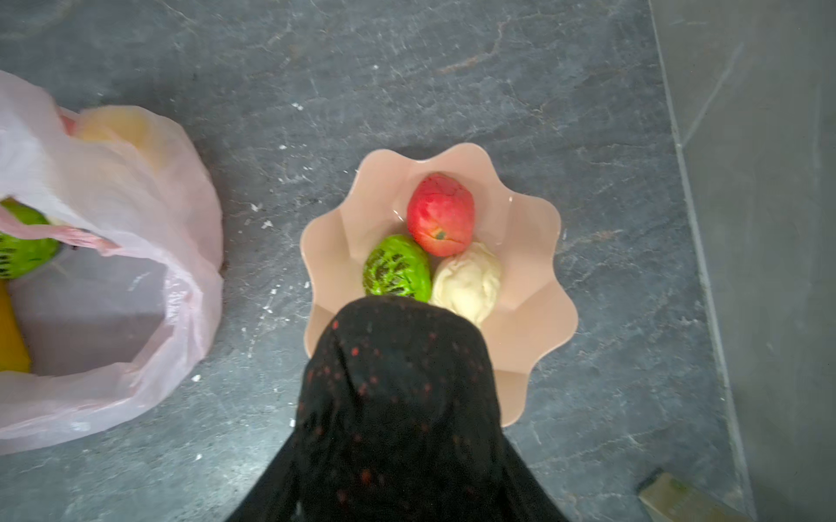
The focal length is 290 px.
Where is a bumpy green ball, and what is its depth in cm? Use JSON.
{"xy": [396, 270], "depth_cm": 25.6}
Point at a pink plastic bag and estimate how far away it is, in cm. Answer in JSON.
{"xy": [117, 310], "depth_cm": 31.8}
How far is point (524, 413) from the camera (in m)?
0.31
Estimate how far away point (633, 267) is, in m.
0.34
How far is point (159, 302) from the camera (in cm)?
32.1
